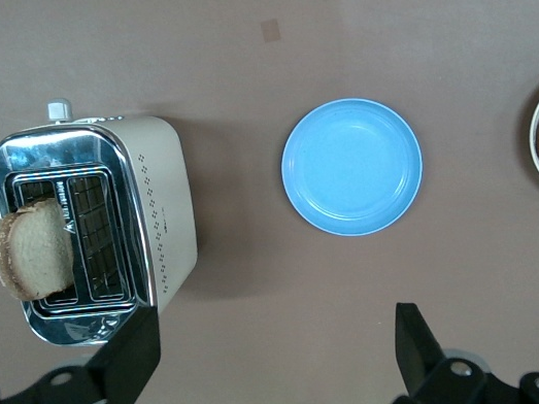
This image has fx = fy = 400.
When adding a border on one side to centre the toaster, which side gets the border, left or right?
Left

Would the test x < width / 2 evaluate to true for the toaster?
Yes

